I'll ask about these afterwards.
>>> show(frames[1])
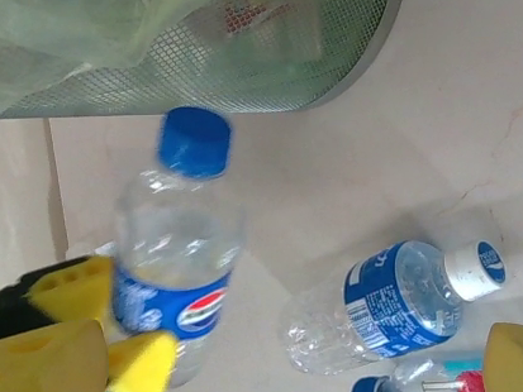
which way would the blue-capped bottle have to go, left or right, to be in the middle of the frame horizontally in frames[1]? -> right
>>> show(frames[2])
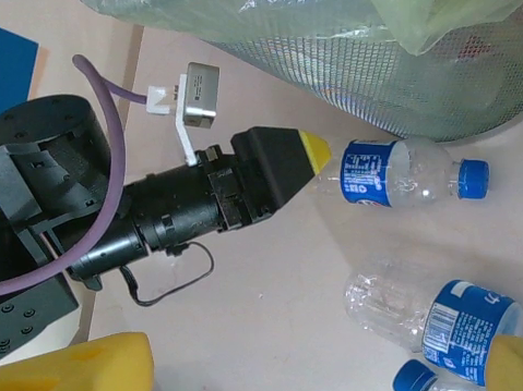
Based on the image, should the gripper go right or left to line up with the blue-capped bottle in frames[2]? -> right
